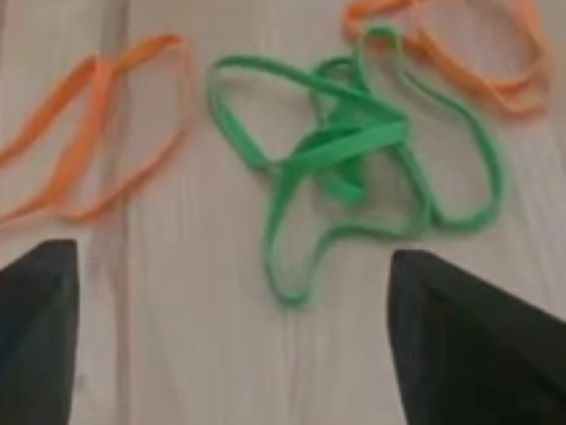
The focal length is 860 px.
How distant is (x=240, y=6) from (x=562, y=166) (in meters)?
0.12

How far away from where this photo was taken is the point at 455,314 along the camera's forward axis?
9.1 cm

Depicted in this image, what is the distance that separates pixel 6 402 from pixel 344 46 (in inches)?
9.83

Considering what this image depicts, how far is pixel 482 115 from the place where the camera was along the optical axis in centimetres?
29.5

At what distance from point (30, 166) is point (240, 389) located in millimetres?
102

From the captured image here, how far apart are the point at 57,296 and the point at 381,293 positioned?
189 mm

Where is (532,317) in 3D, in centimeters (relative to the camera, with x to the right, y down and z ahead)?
(2.4, 1.0, 9.1)

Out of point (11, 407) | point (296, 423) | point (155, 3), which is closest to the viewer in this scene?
point (11, 407)

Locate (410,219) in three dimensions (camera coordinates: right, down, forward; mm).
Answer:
(38, 1, 278)

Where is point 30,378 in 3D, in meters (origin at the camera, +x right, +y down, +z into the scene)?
(-0.023, 0.015, 0.079)

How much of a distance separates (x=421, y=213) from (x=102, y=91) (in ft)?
0.37

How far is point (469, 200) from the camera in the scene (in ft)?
0.93

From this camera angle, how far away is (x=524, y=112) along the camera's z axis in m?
0.29

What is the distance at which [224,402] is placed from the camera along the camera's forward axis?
0.831 feet

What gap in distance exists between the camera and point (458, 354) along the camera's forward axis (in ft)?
0.30

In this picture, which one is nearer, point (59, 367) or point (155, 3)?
point (59, 367)

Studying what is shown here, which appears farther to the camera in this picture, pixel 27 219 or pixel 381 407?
pixel 27 219

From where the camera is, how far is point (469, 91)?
29.7cm

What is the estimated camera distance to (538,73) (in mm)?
300

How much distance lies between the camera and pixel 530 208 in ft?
0.92

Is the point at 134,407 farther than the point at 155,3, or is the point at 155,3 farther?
the point at 155,3

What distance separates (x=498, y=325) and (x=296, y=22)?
23.6 centimetres

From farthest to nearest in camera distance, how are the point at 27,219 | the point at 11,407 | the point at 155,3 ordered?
the point at 155,3
the point at 27,219
the point at 11,407
